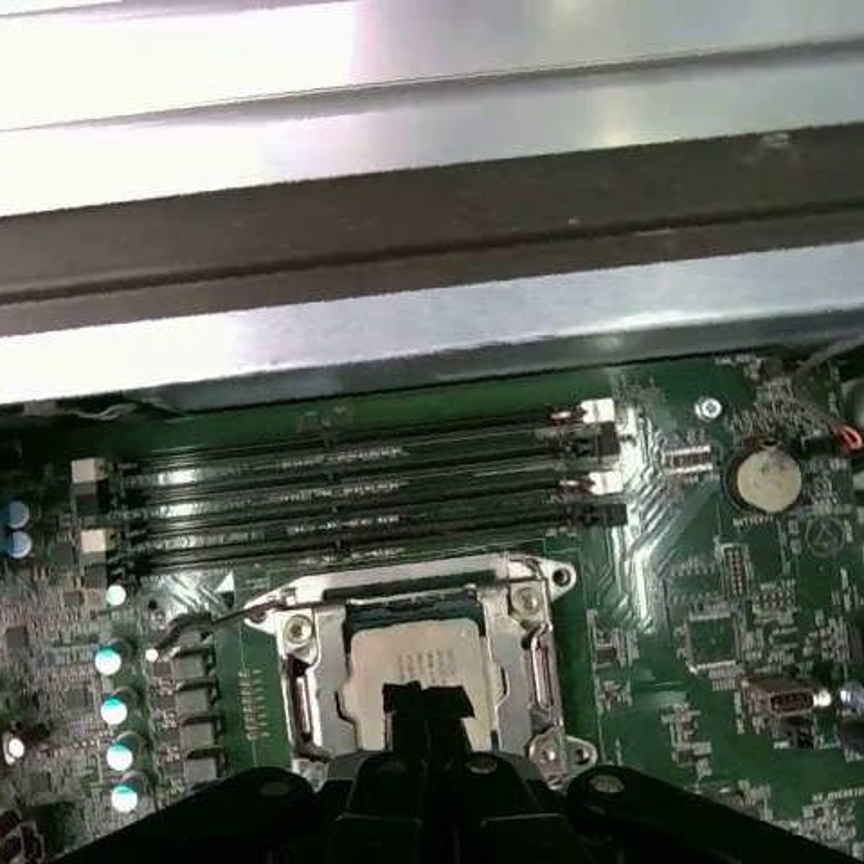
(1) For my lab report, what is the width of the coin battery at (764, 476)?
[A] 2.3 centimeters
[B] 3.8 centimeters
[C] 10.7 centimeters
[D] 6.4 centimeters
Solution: [A]
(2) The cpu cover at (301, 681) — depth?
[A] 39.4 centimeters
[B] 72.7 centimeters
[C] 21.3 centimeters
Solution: [C]
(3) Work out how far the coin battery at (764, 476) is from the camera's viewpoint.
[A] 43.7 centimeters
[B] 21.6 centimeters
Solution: [B]
